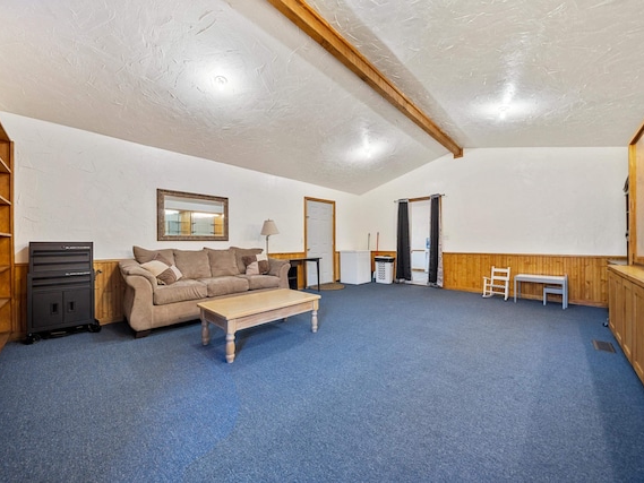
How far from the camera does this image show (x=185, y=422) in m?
1.65

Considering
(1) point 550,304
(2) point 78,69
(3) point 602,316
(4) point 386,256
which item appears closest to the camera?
(2) point 78,69

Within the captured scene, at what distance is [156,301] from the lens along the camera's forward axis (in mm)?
3170

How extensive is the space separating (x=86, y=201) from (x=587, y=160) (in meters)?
7.17

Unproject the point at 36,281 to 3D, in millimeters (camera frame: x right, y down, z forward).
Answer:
(-2887, 403, 3022)

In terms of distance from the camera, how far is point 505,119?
382 cm

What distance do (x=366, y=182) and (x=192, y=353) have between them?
505cm

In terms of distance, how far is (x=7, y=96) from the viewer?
2836 millimetres

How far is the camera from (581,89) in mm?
2852

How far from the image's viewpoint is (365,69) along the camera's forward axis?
9.43 ft

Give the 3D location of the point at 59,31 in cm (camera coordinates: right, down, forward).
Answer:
(-193, -155, 218)

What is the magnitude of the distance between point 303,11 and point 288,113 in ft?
4.46

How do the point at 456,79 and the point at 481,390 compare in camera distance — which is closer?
the point at 481,390

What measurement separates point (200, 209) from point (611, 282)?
17.6 ft

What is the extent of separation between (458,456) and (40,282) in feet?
13.0

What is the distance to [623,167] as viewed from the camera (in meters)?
4.17

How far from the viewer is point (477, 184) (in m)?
5.45

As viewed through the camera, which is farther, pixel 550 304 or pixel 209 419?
pixel 550 304

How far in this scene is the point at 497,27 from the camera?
2.18 meters

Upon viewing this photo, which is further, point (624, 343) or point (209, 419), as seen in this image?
point (624, 343)

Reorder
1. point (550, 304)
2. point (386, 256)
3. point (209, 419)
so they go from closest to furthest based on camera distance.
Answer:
1. point (209, 419)
2. point (550, 304)
3. point (386, 256)

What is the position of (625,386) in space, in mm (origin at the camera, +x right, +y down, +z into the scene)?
(2132, 1017, 1919)

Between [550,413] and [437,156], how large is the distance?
5150 mm
